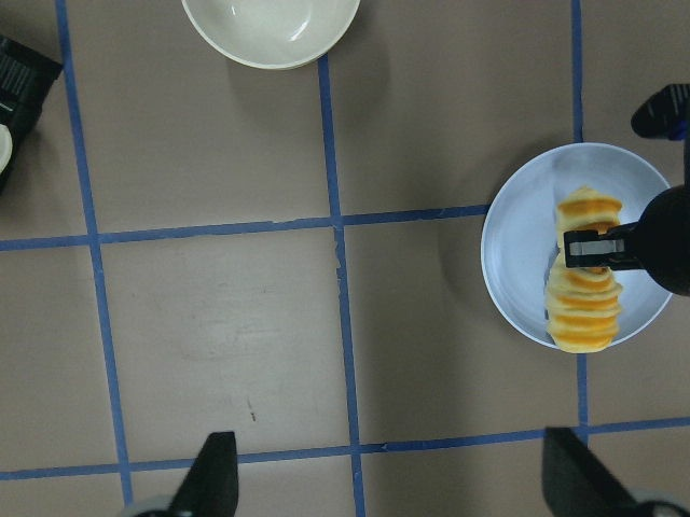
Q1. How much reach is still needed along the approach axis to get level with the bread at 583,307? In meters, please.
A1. 0.295 meters from the fingertips.

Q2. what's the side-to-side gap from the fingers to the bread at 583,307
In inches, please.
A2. Looks like 7.8 inches to the right.

